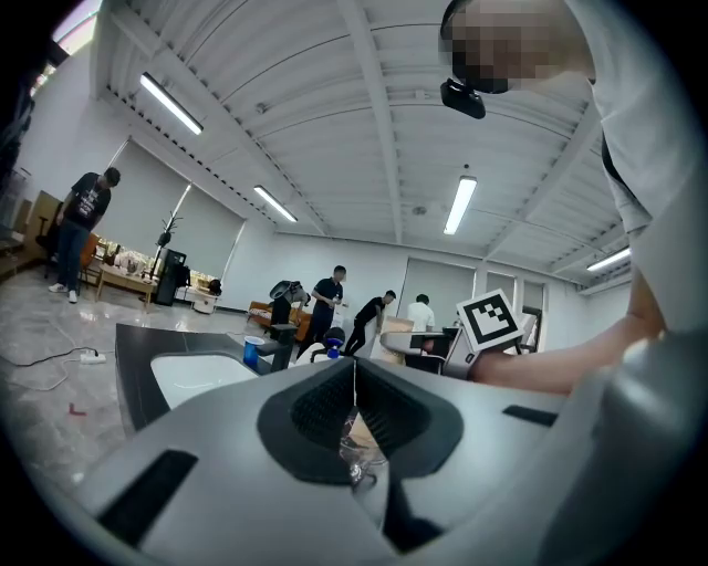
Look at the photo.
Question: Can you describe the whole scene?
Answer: This is a wide fisheye view of a bright room with a white ceiling, long lights and a shiny floor. Several people are standing or leaning around the room, and someone is very close to the camera on the right. A gripper fills the bottom of the view, with a blue cup-like object beyond it.

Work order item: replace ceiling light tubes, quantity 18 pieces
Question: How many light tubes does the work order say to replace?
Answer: The work order says to replace 18 pieces.

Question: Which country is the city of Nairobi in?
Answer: Kenya

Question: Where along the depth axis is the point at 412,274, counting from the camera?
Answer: From where the picture was taken, the point at 412,274 is about 368 cm away.

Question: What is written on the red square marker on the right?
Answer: The marker is black and white, not red.

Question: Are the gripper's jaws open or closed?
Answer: They look closed, with the tips together.

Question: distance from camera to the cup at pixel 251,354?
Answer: From where the picture was taken, the cup at pixel 251,354 is about 51 cm away.

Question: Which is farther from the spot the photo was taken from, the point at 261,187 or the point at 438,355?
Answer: From the camera's viewpoint, the farther of the point at 261,187 and the point at 438,355 is the point at 261,187.

